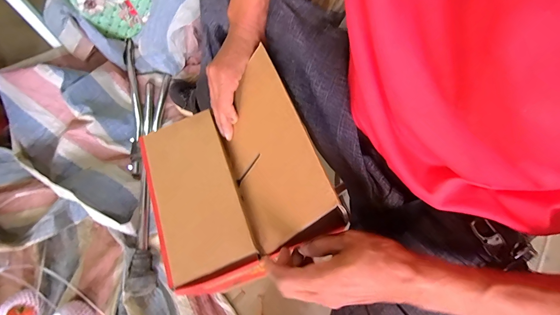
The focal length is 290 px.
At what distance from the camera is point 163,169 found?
44.9 centimetres

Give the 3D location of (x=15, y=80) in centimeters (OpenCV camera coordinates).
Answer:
(-65.7, -19.2, 72.6)

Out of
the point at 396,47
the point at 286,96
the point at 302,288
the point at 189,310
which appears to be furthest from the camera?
the point at 189,310

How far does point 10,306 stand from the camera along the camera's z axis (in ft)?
1.933

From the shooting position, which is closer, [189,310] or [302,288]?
[302,288]

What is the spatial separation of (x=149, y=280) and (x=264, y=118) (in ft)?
1.580

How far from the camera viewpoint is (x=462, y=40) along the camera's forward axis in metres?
0.160

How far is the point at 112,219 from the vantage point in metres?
0.645

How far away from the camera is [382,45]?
0.739 ft

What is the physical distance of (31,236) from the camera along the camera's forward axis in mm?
643

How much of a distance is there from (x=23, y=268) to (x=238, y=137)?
634mm

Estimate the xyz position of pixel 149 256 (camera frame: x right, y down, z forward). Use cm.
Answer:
(-29.7, 22.4, 66.3)

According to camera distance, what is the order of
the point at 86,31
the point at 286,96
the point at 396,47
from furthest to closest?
the point at 86,31
the point at 286,96
the point at 396,47

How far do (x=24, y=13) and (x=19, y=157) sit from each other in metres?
0.405

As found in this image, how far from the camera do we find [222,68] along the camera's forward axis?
0.400 meters

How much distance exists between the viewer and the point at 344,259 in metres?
0.291

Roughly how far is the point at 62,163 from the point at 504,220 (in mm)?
890

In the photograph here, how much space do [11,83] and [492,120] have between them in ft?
3.208

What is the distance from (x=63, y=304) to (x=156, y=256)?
0.193 m

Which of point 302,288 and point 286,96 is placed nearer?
point 302,288

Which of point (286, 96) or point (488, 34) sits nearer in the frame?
point (488, 34)

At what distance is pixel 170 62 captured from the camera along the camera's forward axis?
873mm

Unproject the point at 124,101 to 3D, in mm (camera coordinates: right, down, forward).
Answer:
(-435, -158, 818)
